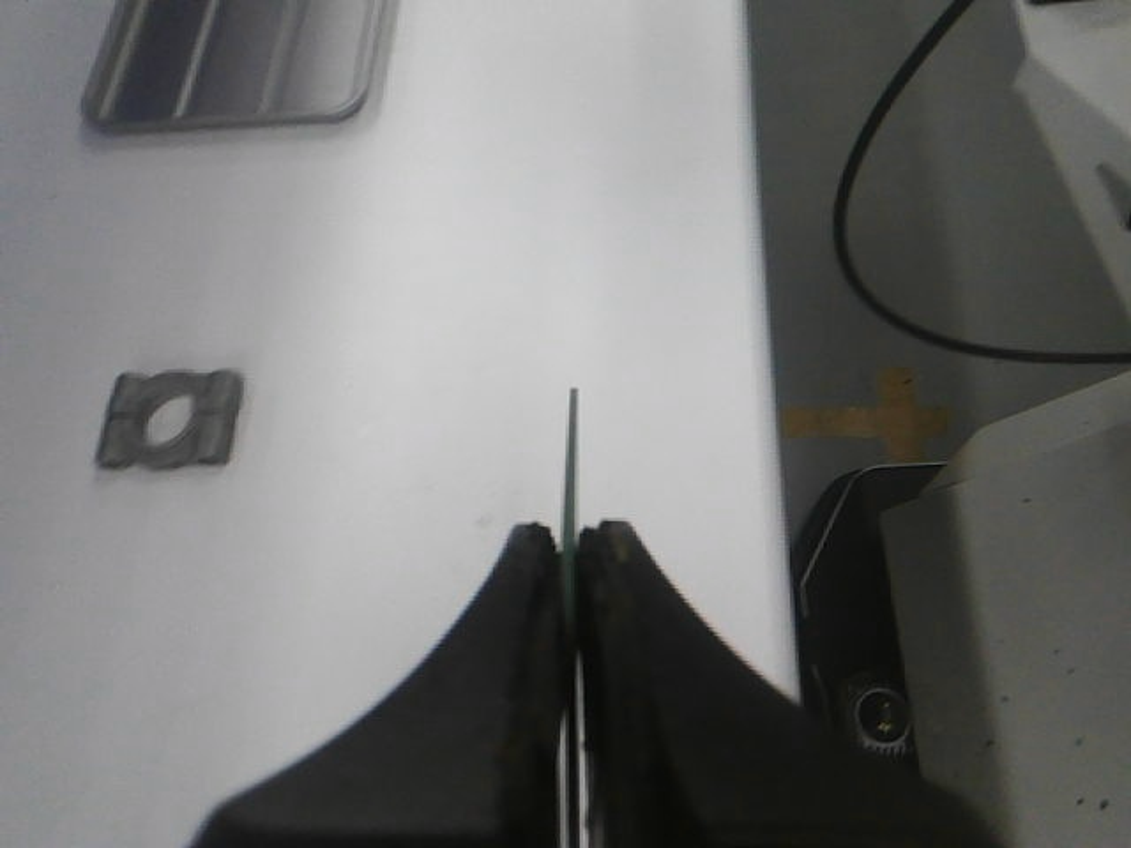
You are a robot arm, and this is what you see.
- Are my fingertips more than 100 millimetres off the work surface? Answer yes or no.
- Yes.
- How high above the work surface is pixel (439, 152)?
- Its height is 0 millimetres.
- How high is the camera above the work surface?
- It's 319 millimetres up.
